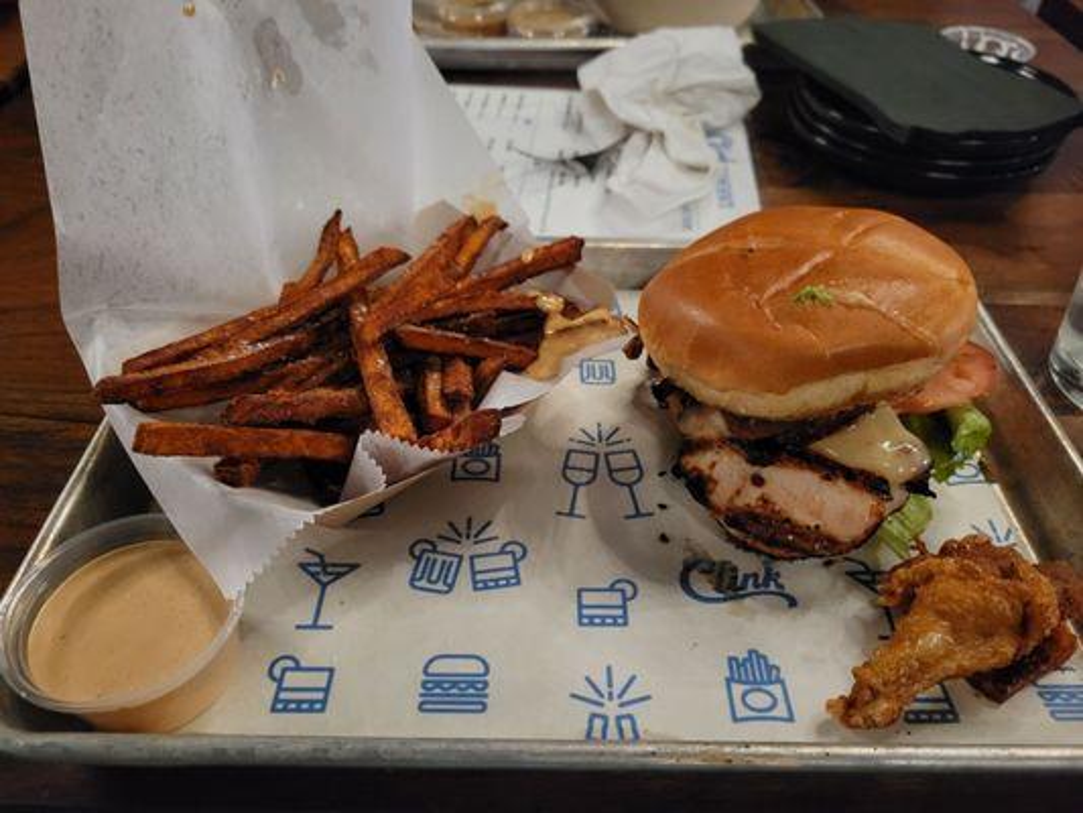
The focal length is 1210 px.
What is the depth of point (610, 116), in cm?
66.5
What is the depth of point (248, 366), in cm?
39.3
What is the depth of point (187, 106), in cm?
40.9
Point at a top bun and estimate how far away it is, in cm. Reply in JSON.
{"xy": [807, 311], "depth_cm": 38.9}
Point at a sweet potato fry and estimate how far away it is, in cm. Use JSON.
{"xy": [204, 368], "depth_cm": 38.4}
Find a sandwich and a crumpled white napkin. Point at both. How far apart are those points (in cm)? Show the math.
Sandwich: pixel (819, 374), depth ≈ 38.2 cm
Crumpled white napkin: pixel (657, 114), depth ≈ 65.1 cm
Gap across the image ≈ 14.9 cm
Depth gap = 65.1 − 38.2 = 26.9 cm
Distance = √(gap across the image² + depth gap²) = √(14.9² + 26.9²) = 30.8 cm
